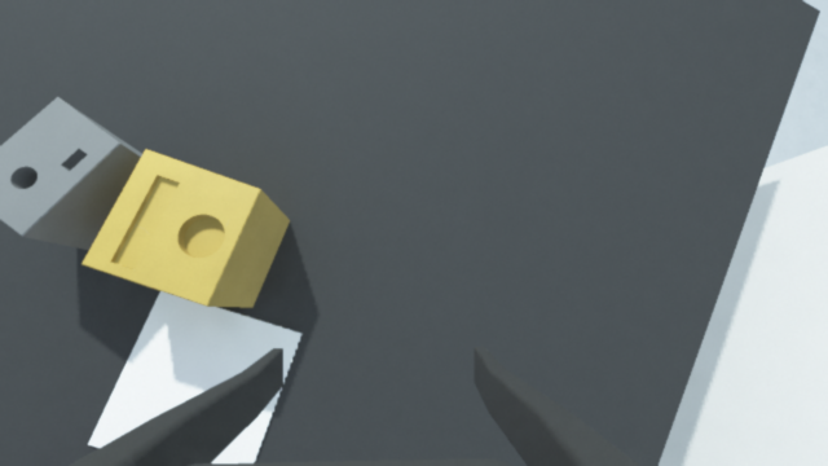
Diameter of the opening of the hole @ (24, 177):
0.012 m
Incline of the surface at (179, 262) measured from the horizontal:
0 deg
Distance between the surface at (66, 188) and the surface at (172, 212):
0.050 m
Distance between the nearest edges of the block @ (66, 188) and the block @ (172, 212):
0.010 m
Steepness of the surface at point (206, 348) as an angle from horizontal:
0 deg
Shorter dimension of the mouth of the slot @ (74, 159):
0.006 m
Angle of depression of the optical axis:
77 deg
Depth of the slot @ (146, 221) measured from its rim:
0.003 m
